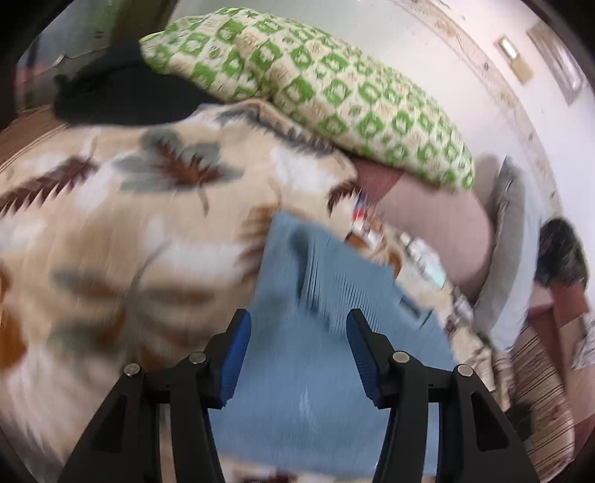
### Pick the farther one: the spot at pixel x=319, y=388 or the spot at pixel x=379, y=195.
spot at pixel x=379, y=195

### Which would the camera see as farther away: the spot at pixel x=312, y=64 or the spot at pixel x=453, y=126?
spot at pixel x=453, y=126

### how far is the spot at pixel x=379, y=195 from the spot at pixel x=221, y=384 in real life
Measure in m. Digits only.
0.478

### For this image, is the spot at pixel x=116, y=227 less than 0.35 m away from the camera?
Yes.

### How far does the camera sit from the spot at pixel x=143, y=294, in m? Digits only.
0.162

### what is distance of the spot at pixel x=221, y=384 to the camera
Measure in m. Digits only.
0.066

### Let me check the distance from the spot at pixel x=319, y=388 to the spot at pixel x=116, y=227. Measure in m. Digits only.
0.245

